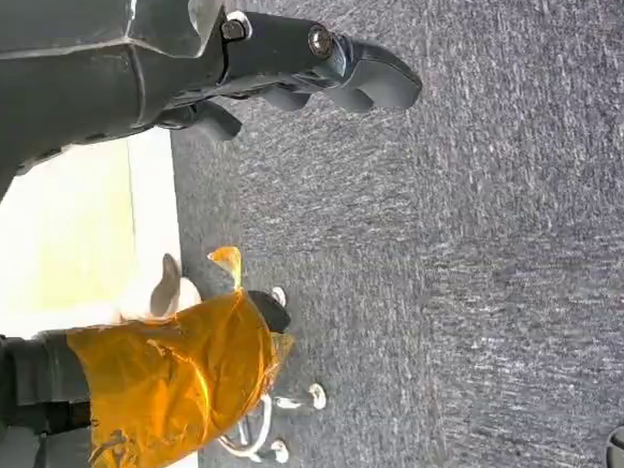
Which one's further back, the point at column 601, row 351 or the point at column 112, row 221? The point at column 112, row 221
Where along the depth axis is the point at column 598, row 258, counting from the camera (cm)? Round it. Spell it out. Forty-seven centimetres
What is the direct line distance between the point at column 347, row 301 and the point at column 479, row 297 (cm)? Round it. Spell it out. Twenty-three centimetres
please estimate depth for the point at column 479, row 297
(Unit: cm) Round it. Spell it out. Fifty-seven centimetres
So how far away from us is the point at column 353, row 361 in this picture (cm)? Round it. Spell it out. Seventy-three centimetres
how far the point at column 271, row 2 from the point at column 112, row 221
(Unit: cm) Round it. Spell it out. Sixty-five centimetres
Where along the depth axis is the point at column 271, row 2, counting from the camera (cm)? Round it. Spell it out. Eighty-two centimetres
Guess how far the point at column 347, row 301 is from the lens. (Unit: cm) Round it. Spell it out. Seventy-three centimetres
